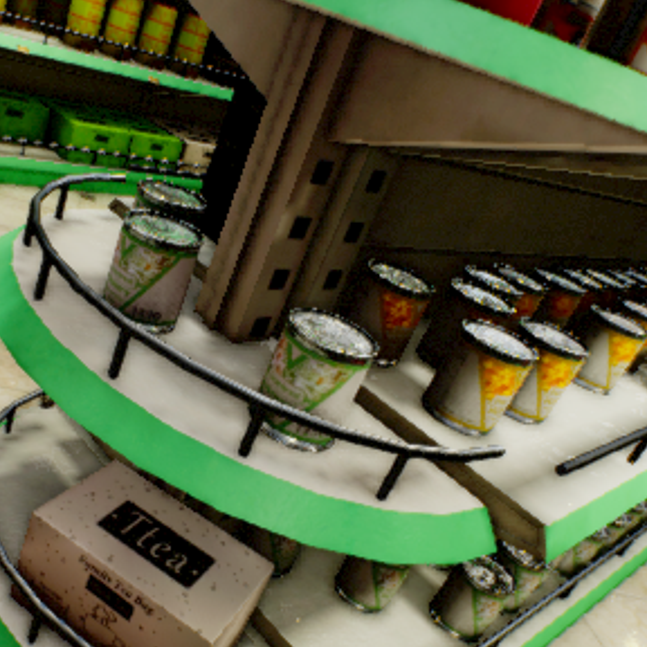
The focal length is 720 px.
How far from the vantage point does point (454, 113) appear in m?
1.07

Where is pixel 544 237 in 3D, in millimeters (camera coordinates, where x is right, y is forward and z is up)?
(584, 2111, 227)

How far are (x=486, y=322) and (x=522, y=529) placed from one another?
0.39 meters

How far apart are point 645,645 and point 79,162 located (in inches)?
140

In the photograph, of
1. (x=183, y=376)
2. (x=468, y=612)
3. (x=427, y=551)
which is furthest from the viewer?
(x=468, y=612)

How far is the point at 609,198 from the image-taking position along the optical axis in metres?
2.31

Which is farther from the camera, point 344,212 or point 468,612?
point 468,612

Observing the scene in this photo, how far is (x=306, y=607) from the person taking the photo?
162 cm

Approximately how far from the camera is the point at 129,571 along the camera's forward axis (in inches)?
47.0

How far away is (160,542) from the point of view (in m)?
1.29

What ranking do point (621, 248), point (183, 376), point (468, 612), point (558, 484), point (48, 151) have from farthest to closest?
point (48, 151)
point (621, 248)
point (468, 612)
point (558, 484)
point (183, 376)

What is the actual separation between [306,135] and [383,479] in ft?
1.81

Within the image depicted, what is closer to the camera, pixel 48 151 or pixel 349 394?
pixel 349 394

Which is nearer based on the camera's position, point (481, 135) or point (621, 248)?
point (481, 135)

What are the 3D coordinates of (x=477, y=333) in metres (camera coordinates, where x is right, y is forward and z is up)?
(0.26, 1.33, -0.02)

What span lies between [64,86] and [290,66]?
12.2ft

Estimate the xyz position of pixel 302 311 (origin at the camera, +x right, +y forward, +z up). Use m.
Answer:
(-0.04, 1.10, 0.02)

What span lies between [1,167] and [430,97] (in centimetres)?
323

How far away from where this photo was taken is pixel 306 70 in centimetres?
116

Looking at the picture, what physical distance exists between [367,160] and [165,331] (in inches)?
18.2

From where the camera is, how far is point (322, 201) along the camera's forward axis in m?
1.28

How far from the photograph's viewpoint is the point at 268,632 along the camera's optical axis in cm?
154

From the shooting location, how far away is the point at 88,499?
131cm
